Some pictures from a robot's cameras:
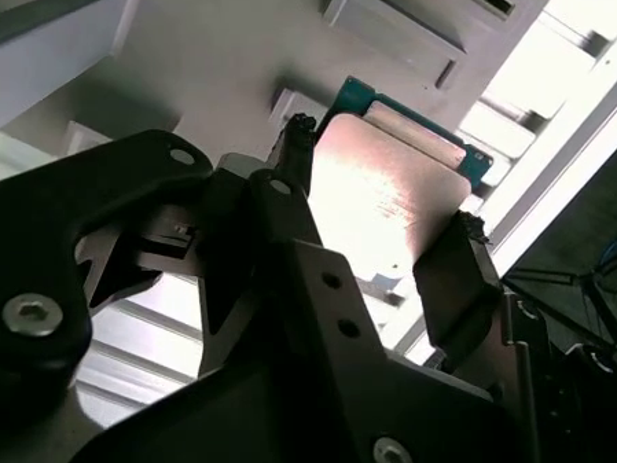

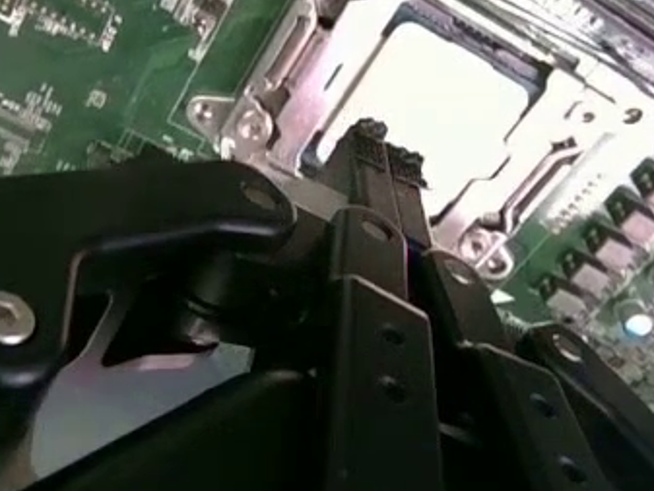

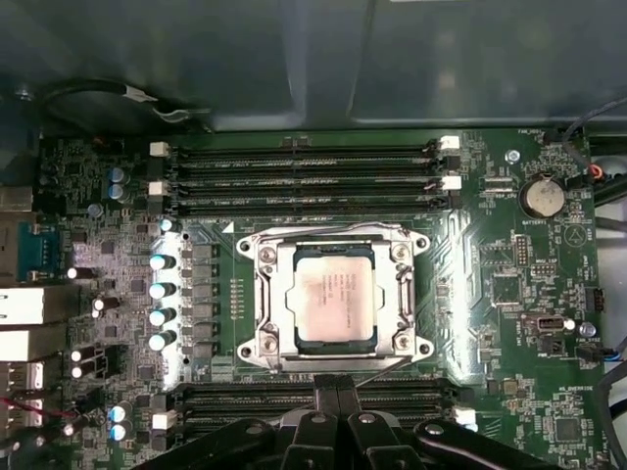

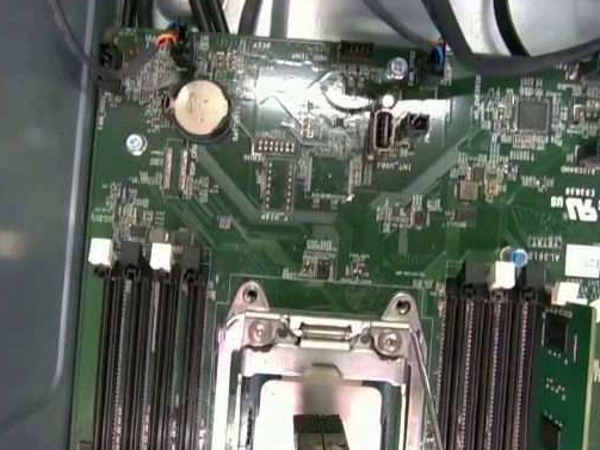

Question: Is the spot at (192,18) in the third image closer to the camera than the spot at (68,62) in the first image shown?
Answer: yes

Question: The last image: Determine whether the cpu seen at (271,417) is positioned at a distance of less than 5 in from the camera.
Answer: no

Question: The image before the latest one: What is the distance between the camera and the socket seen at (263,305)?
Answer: 8.0 in

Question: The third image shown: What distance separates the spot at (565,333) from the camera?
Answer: 8.1 in

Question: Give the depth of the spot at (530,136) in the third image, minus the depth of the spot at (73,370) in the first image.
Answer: 5.8 in

